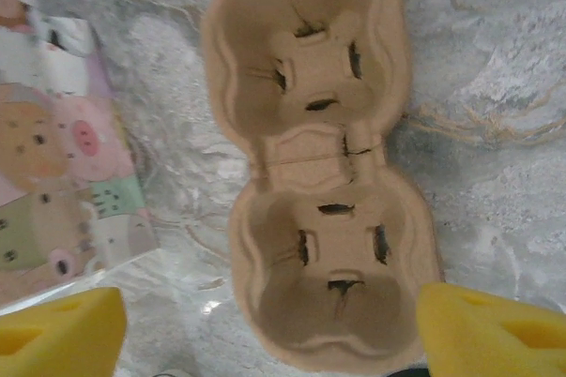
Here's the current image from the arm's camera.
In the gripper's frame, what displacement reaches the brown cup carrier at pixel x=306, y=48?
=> 2.4 cm to the right, 4.0 cm up, 16.4 cm forward
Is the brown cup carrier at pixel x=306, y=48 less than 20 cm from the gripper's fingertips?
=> yes
